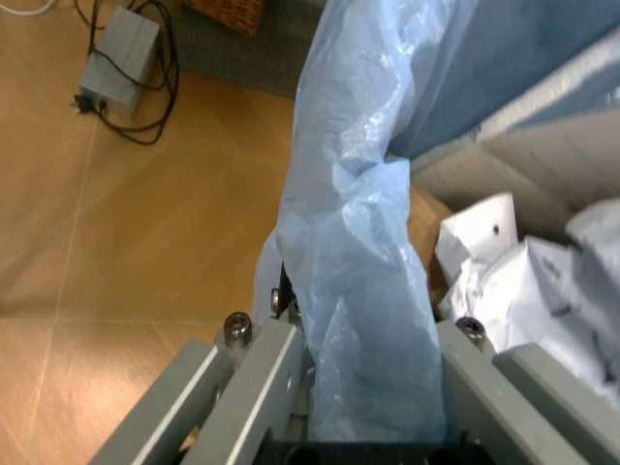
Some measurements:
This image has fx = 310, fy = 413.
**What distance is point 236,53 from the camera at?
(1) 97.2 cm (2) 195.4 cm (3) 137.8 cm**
(1) 97.2 cm

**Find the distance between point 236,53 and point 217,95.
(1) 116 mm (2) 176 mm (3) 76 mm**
(1) 116 mm

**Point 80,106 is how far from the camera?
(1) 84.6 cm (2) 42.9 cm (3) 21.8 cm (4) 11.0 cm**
(1) 84.6 cm

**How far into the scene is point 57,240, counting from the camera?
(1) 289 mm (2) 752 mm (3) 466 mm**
(2) 752 mm

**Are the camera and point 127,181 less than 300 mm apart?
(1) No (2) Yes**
(1) No

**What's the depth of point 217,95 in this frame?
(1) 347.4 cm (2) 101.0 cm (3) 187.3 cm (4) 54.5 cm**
(2) 101.0 cm

